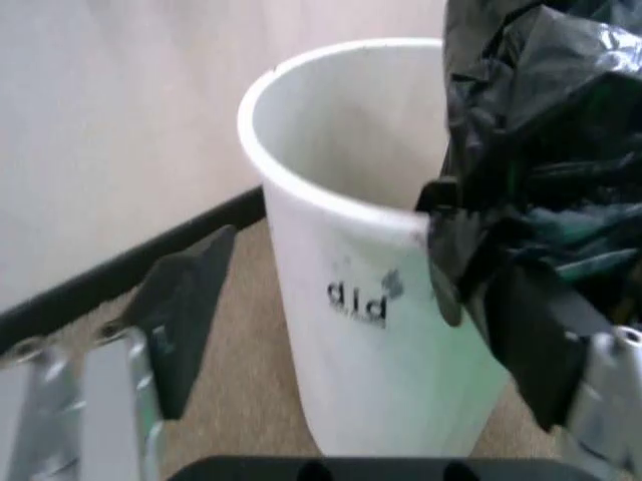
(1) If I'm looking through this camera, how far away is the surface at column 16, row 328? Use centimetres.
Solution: 43.2
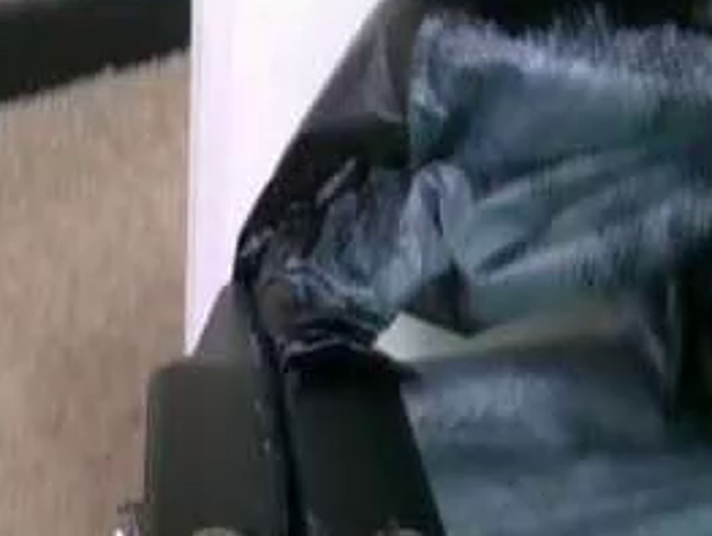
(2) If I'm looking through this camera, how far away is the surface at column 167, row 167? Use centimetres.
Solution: 49.2
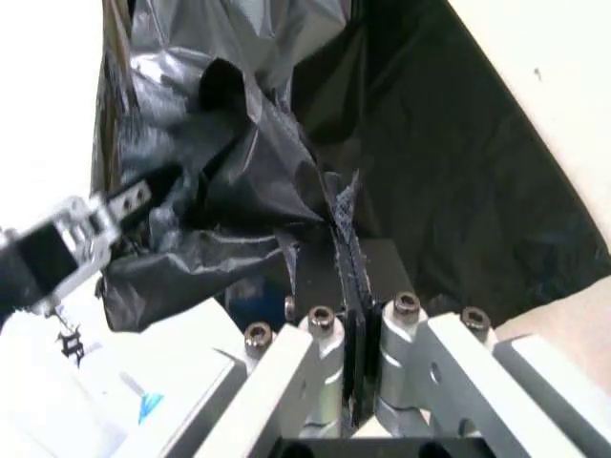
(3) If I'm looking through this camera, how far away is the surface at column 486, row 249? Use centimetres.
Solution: 30.7
